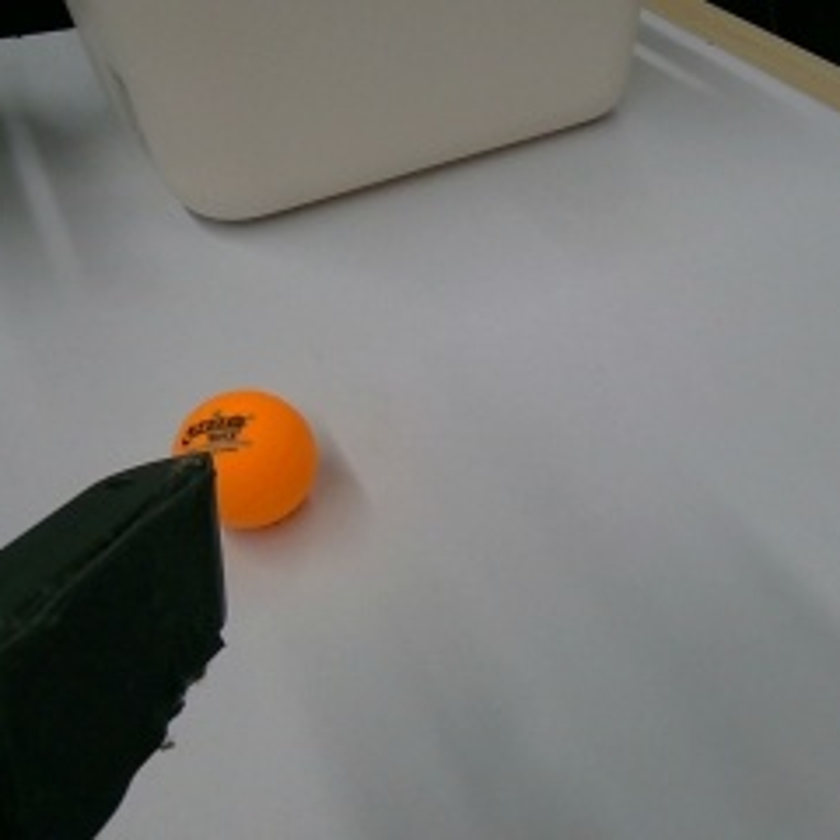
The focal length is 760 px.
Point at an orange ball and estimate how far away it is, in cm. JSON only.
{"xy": [243, 428], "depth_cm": 20.7}
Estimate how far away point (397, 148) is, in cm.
34.1
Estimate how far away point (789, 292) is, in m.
0.315
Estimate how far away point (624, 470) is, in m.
0.248
